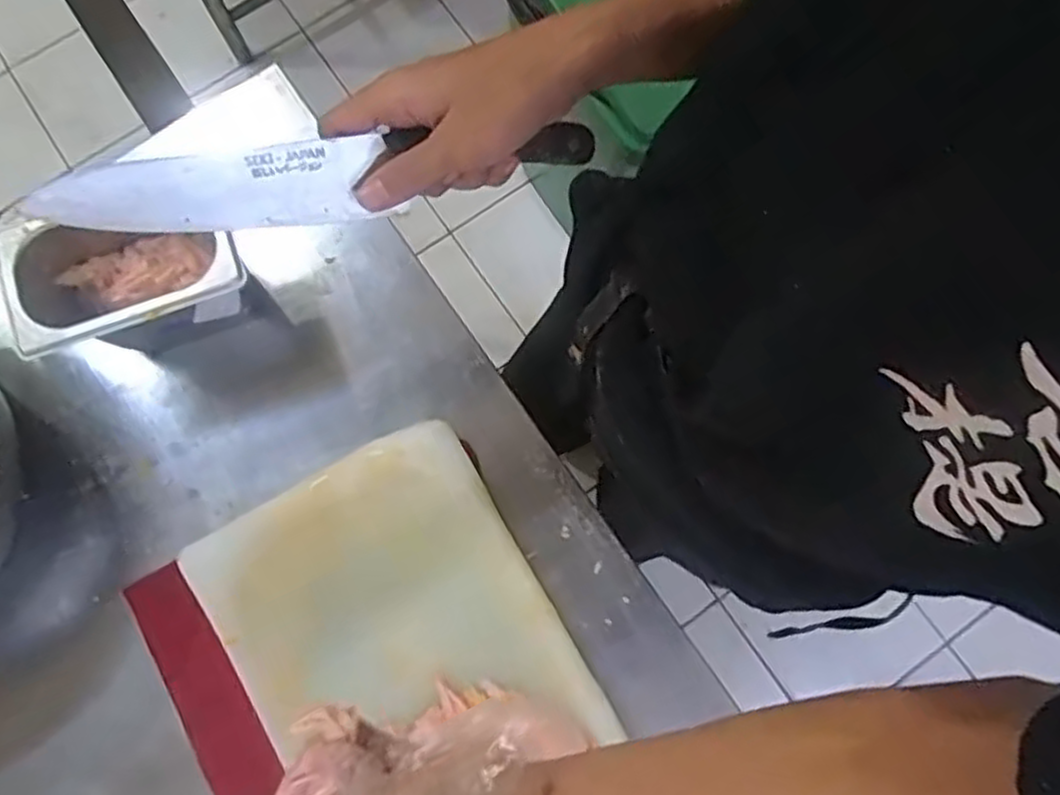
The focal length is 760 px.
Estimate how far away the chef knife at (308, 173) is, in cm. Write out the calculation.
Edge pixels: (31, 217), (592, 151)
Physical span across the view ≈ 30.4 cm
Span in the image = √((592 − 31)² + (217 − 151)²) = 565 px
Depth = focal length × physical span / span in the image = 760 × 30.4 / 565 = 40.9 cm
